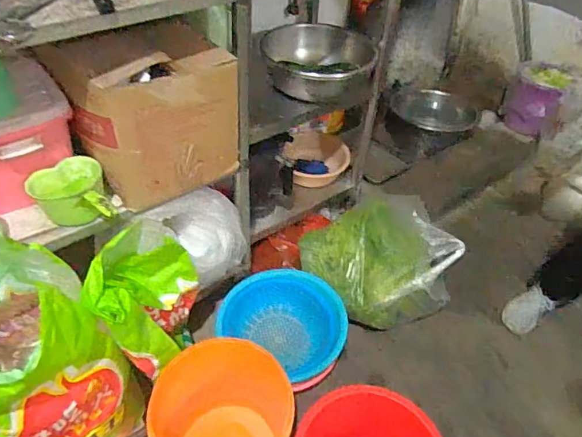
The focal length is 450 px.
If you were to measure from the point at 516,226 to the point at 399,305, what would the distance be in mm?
850

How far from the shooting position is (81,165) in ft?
3.603

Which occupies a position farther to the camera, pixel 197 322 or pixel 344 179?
pixel 344 179

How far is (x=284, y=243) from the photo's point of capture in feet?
5.481

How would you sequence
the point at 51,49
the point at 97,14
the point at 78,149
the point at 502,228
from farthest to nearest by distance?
the point at 502,228 → the point at 78,149 → the point at 51,49 → the point at 97,14

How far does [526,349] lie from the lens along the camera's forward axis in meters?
1.639

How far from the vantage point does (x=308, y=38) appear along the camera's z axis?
1481 mm

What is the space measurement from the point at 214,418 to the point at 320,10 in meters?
1.488

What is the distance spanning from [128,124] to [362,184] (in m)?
1.087

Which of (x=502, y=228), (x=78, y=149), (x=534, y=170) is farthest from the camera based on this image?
(x=534, y=170)

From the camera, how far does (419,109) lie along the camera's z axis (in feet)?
7.446

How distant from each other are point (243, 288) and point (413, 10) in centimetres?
153.0

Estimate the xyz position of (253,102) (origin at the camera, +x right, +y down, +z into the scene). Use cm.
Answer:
(-12.3, -38.3, 150.7)

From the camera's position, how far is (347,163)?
1.823 metres

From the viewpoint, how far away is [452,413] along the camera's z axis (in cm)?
136.6

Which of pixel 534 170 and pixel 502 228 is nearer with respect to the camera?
pixel 502 228

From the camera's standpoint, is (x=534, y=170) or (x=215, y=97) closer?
(x=215, y=97)

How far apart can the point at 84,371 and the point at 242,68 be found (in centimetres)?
73.4

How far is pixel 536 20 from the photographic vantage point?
2.081 m

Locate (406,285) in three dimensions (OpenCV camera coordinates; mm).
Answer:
(352, 204, 1372)

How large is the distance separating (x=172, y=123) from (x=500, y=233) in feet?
5.085

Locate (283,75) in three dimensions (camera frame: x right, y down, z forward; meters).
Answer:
(-0.023, -0.457, 1.454)

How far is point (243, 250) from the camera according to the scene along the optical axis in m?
1.457
